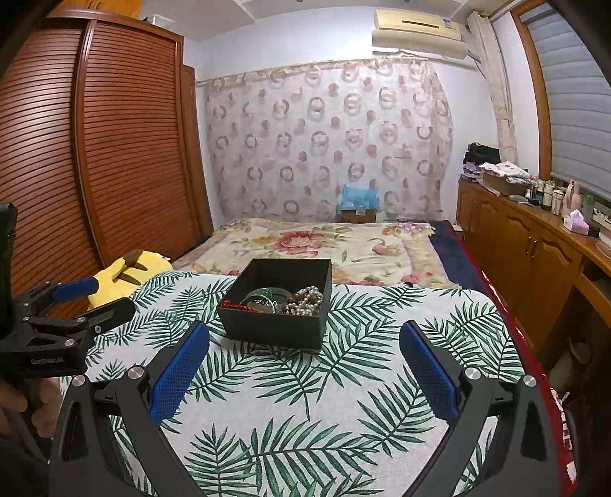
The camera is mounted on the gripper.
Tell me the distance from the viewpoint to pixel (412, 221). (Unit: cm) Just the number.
197.8
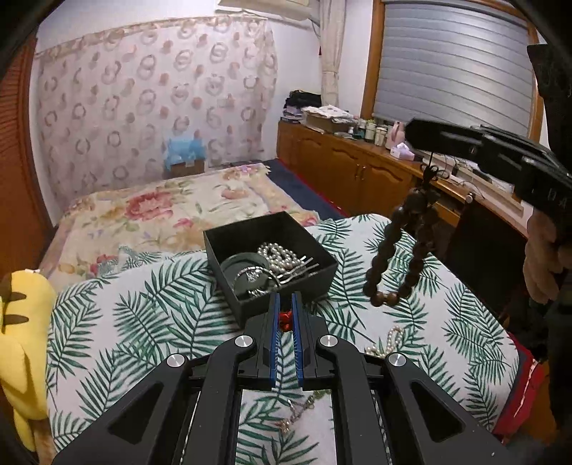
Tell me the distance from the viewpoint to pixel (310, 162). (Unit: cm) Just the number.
185.4
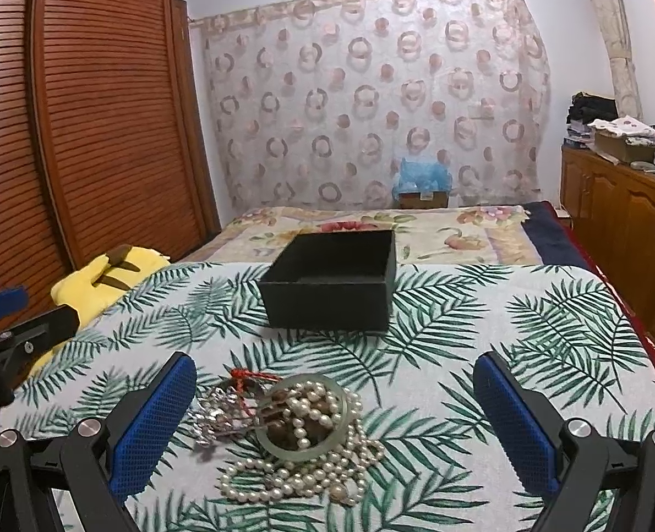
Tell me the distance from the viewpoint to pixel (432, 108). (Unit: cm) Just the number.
189.8
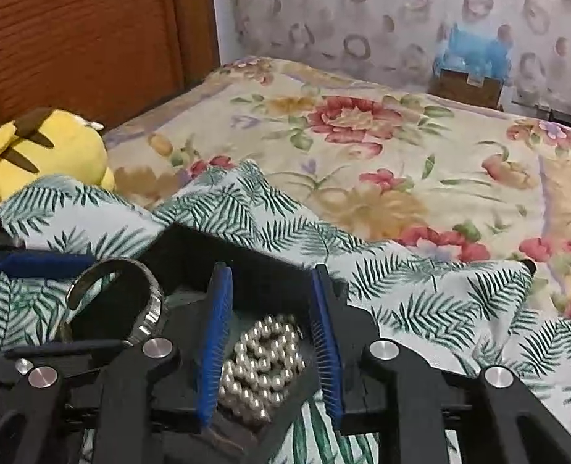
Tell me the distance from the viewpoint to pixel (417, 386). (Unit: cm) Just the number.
7.1
